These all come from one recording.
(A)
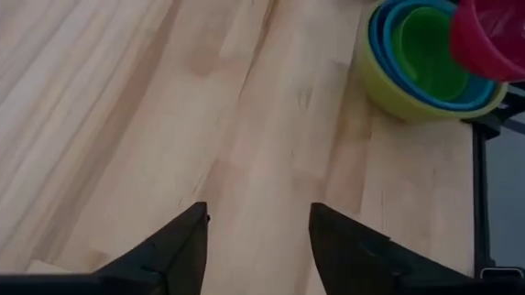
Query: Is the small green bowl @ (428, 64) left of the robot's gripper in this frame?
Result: no
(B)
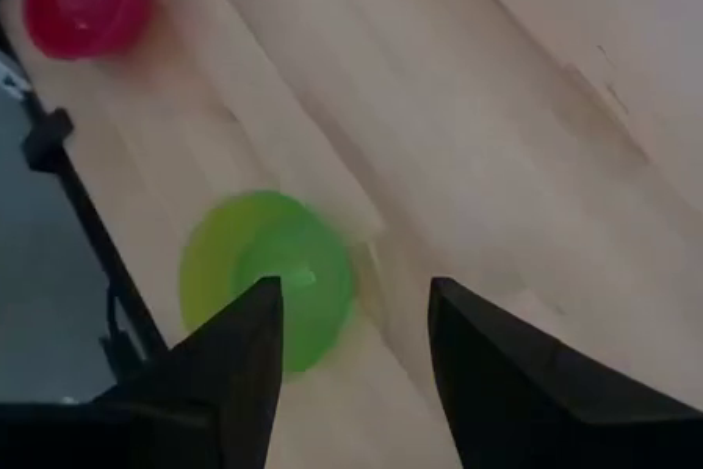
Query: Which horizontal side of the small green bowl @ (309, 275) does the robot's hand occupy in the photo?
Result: right
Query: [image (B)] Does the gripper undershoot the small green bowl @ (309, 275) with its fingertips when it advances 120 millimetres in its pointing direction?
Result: yes
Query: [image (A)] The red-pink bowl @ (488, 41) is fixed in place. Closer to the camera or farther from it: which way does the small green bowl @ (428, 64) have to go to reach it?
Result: closer
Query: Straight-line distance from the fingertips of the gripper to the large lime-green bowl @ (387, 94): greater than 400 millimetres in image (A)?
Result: no
